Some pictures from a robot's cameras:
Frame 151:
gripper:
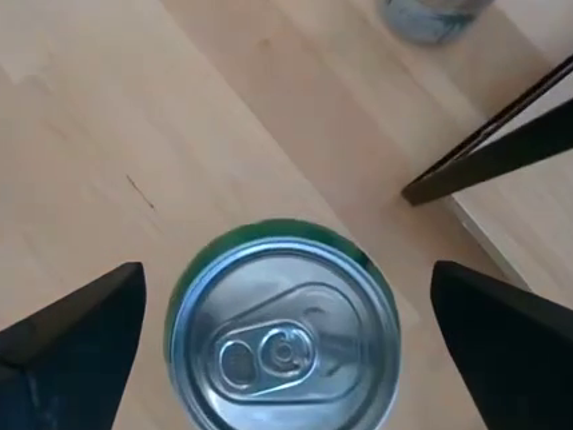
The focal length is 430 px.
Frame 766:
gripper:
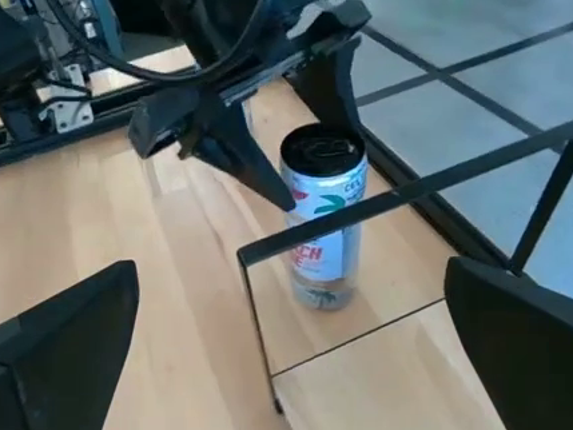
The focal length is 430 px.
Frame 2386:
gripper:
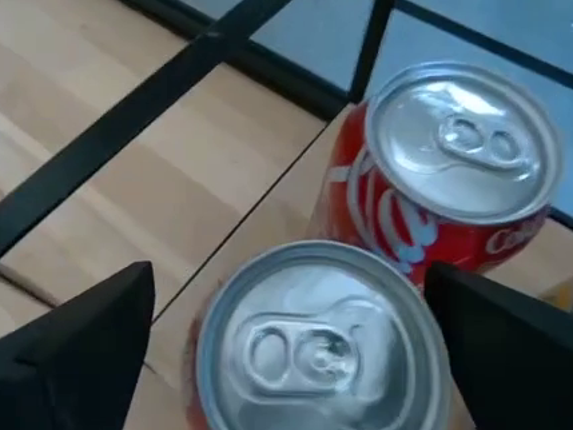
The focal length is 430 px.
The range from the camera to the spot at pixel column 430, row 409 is 9.3 cm.
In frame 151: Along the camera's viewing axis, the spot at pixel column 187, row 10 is 23.6 cm out.
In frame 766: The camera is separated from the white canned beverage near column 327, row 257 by 32.0 cm.
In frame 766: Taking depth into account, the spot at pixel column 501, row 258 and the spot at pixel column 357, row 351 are 16.3 cm apart.
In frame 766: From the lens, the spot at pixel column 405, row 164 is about 47.3 cm away.
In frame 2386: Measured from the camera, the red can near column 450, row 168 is 12.2 cm away.
